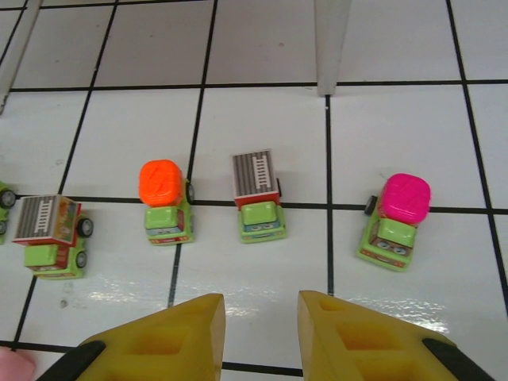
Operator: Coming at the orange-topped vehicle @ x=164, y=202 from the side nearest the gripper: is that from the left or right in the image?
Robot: right
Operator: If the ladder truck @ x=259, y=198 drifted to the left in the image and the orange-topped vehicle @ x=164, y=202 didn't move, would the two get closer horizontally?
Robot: yes
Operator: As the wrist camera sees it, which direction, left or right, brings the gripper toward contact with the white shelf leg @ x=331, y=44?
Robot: right
